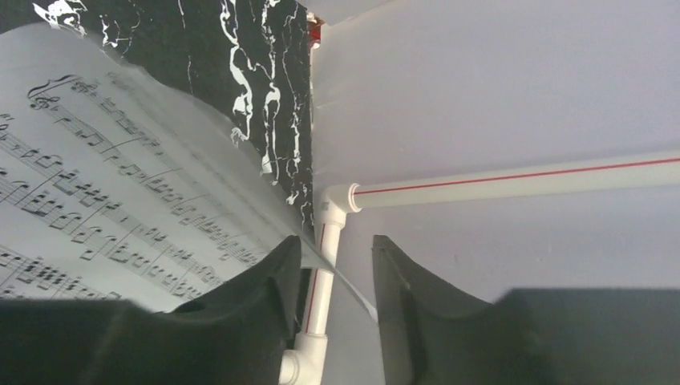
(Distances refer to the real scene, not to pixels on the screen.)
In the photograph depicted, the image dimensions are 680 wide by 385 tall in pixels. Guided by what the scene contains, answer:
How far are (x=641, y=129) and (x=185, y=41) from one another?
37.2cm

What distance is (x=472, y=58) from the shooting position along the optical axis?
1.164ft

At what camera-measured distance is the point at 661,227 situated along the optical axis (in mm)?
258

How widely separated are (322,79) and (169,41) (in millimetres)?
224

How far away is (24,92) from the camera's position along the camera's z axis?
7.44 inches

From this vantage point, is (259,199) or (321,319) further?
(321,319)

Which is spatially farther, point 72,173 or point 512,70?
point 512,70

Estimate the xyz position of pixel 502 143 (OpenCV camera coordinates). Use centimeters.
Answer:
(15.5, -5.1, 33.1)

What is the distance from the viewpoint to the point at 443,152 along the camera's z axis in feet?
1.189

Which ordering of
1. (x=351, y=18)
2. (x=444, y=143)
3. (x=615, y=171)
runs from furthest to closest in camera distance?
(x=351, y=18), (x=444, y=143), (x=615, y=171)

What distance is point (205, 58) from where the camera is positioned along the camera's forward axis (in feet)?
0.966

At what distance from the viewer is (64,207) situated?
0.649 feet

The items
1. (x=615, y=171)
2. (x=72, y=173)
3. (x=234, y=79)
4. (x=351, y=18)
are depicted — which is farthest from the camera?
(x=351, y=18)

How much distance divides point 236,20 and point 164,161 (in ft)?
0.531

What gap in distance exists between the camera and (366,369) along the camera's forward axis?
39.3 centimetres

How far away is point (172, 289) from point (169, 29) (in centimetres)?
19.8

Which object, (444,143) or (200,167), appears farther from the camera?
(444,143)

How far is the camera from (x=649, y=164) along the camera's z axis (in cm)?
25.1

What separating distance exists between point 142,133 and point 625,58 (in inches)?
15.10

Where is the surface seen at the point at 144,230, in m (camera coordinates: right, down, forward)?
(-0.133, 0.023, 0.235)

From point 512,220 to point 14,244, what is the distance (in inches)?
13.97

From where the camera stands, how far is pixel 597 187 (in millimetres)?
269

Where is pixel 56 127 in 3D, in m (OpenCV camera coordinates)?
(-0.164, -0.040, 0.199)
